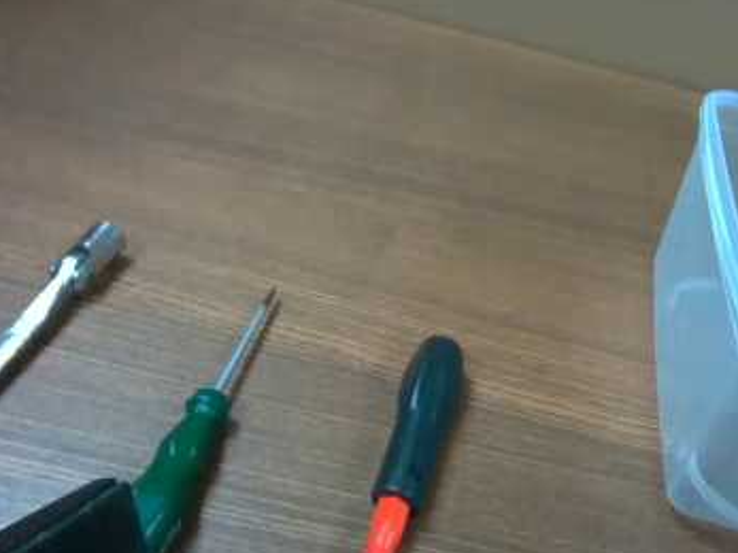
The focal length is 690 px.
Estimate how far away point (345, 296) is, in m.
0.316
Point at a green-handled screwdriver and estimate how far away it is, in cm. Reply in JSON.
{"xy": [169, 481], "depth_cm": 22.0}
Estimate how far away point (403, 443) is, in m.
0.244
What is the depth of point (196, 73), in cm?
44.6
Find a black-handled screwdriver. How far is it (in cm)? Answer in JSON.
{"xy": [434, 375], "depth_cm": 26.9}
